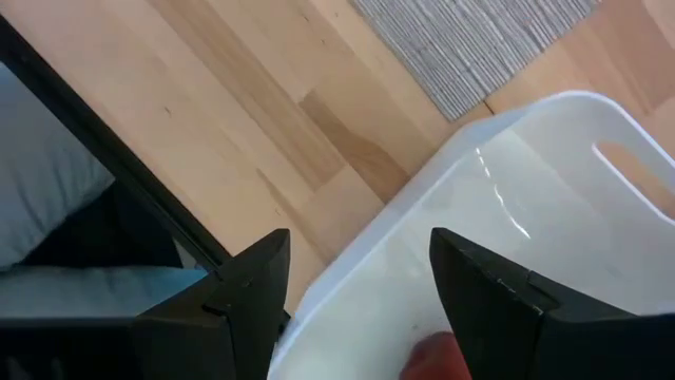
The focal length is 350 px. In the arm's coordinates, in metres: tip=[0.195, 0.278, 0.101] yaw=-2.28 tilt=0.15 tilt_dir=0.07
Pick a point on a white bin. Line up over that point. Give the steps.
White bin: at (506, 211)
Where the gripper would land: (372, 178)
Error right in the image ≈ 0.083 m
Error up in the image ≈ -0.020 m
Image right, in the arm's axes = (cos(yaw), sin(yaw)) = (cos(-2.28), sin(-2.28)) = (-0.651, -0.759)
Image up, in the arm's axes = (-sin(yaw), cos(yaw)) = (0.759, -0.651)
Move = error right · image right + error up · image up = 0.083 · (-0.651, -0.759) + (-0.020) · (0.759, -0.651) = (-0.069, -0.050) m
Goal = tip + move = (0.195, 0.278) + (-0.069, -0.050) = (0.126, 0.228) m
Length of the move = √((-0.069)² + (-0.050)²) = 0.085 m
Lined up before the move (within 0.02 m)? 0.085 ≥ 0.02, so no
